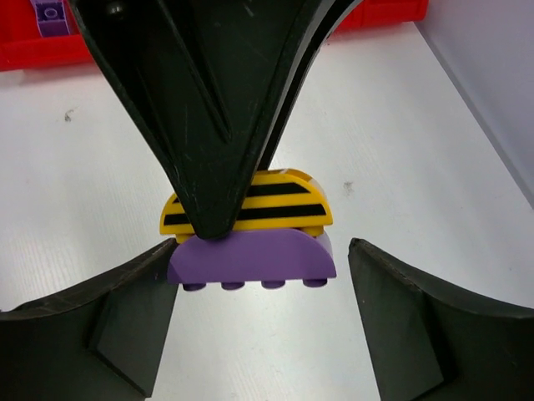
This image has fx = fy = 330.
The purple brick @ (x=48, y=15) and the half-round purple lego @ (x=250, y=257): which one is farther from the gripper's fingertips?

The purple brick.

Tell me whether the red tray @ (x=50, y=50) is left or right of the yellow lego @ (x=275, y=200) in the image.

Left.

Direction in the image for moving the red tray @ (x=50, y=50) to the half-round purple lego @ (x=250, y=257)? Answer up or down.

Down.

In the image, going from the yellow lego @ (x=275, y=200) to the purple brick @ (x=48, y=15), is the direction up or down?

Up.

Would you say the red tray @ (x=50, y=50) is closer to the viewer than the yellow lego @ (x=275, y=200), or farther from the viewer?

Farther.

